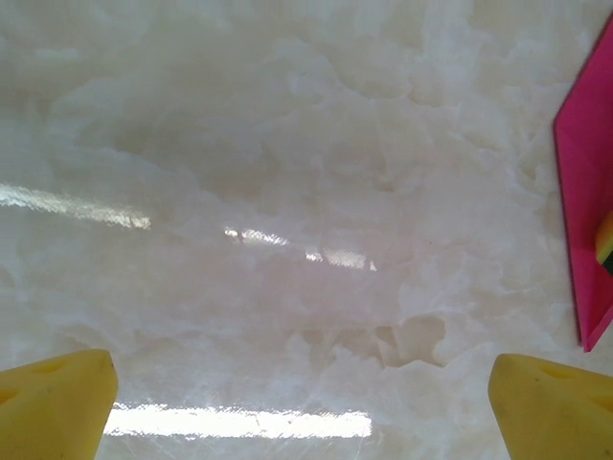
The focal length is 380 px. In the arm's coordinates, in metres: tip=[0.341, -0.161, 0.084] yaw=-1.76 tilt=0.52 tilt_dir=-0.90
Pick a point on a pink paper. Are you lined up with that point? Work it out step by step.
Pink paper: at (584, 122)
Where the gripper would land: (245, 302)
Error right in the picture ≈ 0.180 m
Error up in the picture ≈ 0.086 m
Picture right, in the arm's axes = (cos(yaw), sin(yaw)) = (cos(-1.76), sin(-1.76)) = (-0.188, -0.982)
Picture up, in the arm's axes = (-sin(yaw), cos(yaw)) = (0.982, -0.188)
Move = error right × picture right + error up × picture up = 0.180 × (-0.188, -0.982) + 0.086 × (0.982, -0.188) = (0.051, -0.193) m
Goal = tip + move = (0.341, -0.161) + (0.051, -0.193) = (0.392, -0.354) m
Length of the move = √(0.051² + (-0.193)²) = 0.200 m
Lined up (within 0.02 m)? 0.200 ≥ 0.02, so no
